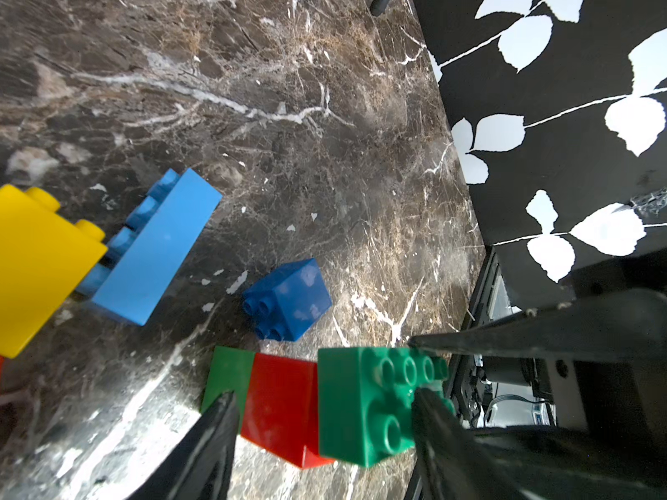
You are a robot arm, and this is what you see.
(1) Work out how far the spot at (158, 176) is from the camera's viewpoint. (in cm)
Solution: About 14.3 centimeters
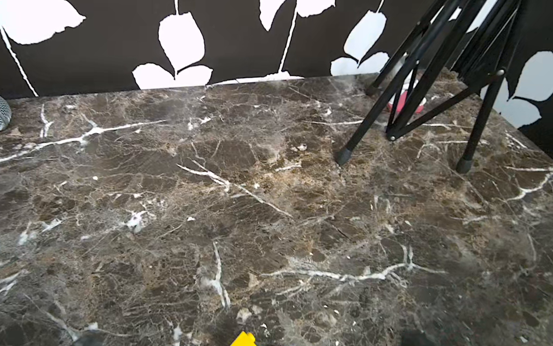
(2) Work out how far the spot at (15, 277) is from the camera's viewpoint. (in cm)
Solution: About 27.9 centimeters
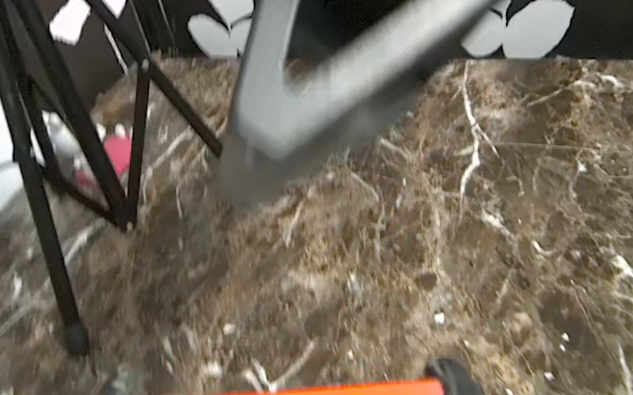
(3) Work out how far the spot at (61, 14) is from the camera's viewpoint. (in cm)
Solution: About 65.5 centimeters
